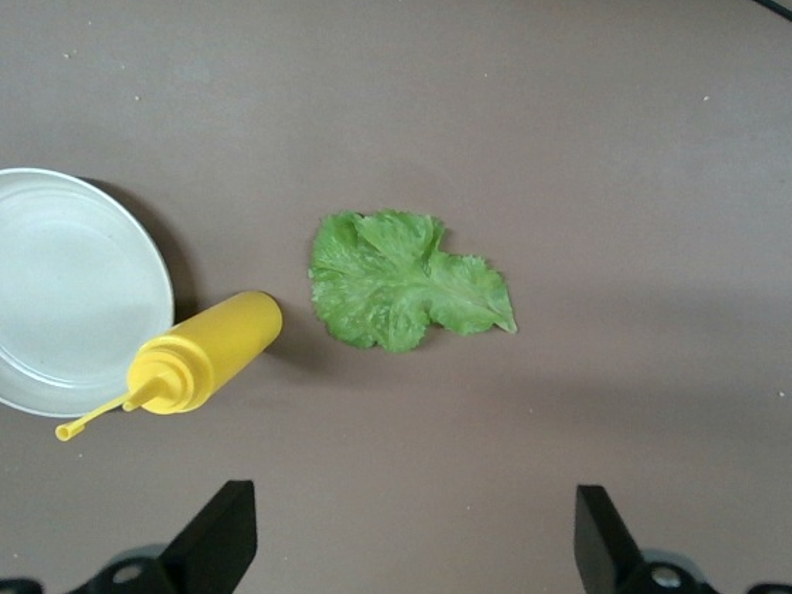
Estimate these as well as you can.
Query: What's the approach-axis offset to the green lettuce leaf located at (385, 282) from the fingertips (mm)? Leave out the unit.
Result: 270
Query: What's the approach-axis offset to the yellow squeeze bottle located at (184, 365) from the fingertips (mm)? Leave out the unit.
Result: 142
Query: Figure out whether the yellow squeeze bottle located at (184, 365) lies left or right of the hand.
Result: left
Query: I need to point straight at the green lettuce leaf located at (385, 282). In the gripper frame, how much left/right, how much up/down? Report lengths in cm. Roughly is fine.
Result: left by 4 and up by 4
